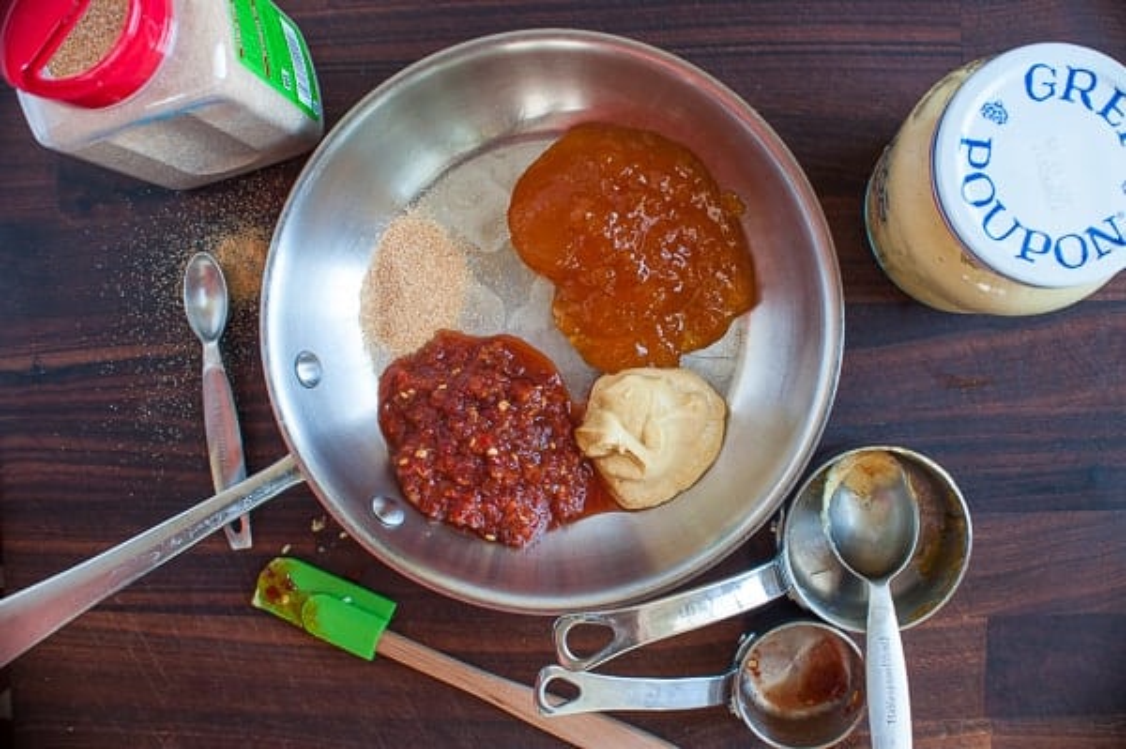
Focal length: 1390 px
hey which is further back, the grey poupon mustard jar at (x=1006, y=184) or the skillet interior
the skillet interior

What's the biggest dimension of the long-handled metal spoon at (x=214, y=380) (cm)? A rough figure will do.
13 cm

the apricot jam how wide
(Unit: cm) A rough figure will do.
11 cm

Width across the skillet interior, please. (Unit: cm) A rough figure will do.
25 cm

